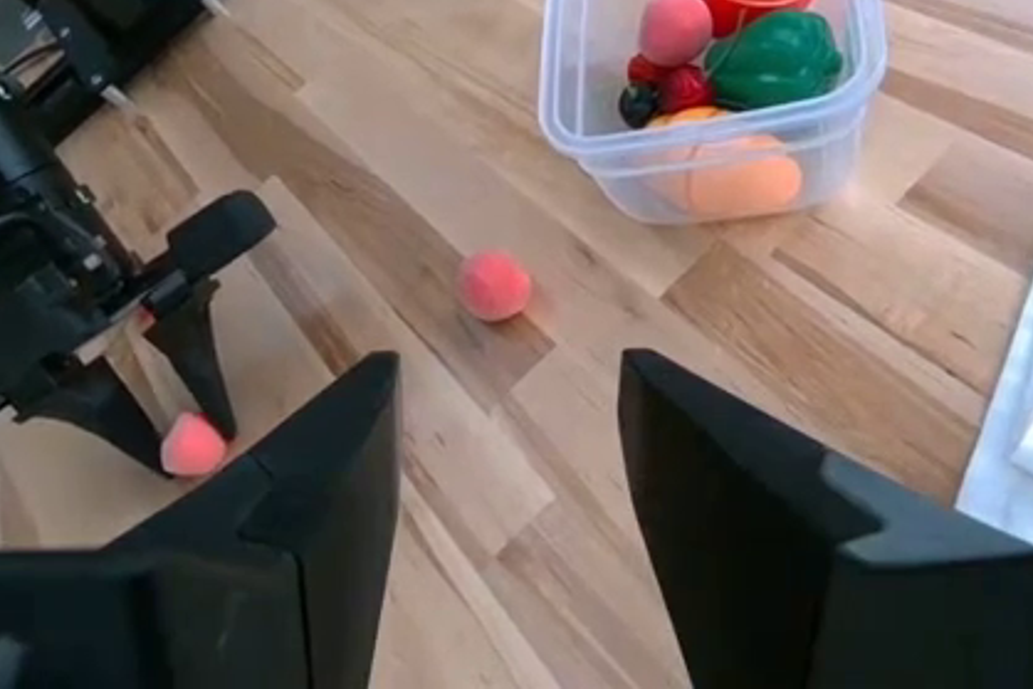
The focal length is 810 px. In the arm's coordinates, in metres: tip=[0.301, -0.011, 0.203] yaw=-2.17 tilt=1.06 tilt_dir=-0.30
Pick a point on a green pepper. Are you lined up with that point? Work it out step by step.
Green pepper: at (772, 67)
Where the gripper would land if lowered vertically: (779, 645)
Offset right in the picture ≈ 0.051 m
Offset up in the picture ≈ 0.204 m
Picture right, in the arm's axes = (cos(yaw), sin(yaw)) = (cos(-2.17), sin(-2.17)) = (-0.564, -0.826)
Picture up, in the arm's axes = (-sin(yaw), cos(yaw)) = (0.826, -0.564)
Move = offset right * picture right + offset up * picture up = 0.051 * (-0.564, -0.826) + 0.204 * (0.826, -0.564) = (0.140, -0.157) m
Target = tip + move = (0.301, -0.011) + (0.140, -0.157) = (0.441, -0.168) m
Length of the move = sqrt(0.140^2 + (-0.157)^2) = 0.210 m
Lined up (within 0.02 m)? 0.210 >= 0.02, so no
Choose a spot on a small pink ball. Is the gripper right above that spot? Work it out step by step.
Small pink ball: at (493, 280)
Where the gripper would land if lowered vertically: (779, 645)
Offset right in the picture ≈ -0.086 m
Offset up in the picture ≈ 0.152 m
Picture right, in the arm's axes = (cos(yaw), sin(yaw)) = (cos(-2.17), sin(-2.17)) = (-0.564, -0.826)
Picture up, in the arm's axes = (-sin(yaw), cos(yaw)) = (0.826, -0.564)
Move = offset right * picture right + offset up * picture up = -0.086 * (-0.564, -0.826) + 0.152 * (0.826, -0.564) = (0.174, -0.015) m
Target = tip + move = (0.301, -0.011) + (0.174, -0.015) = (0.475, -0.026) m
Length of the move = sqrt(0.174^2 + (-0.015)^2) = 0.175 m
Lined up (within 0.02 m)? 0.175 >= 0.02, so no
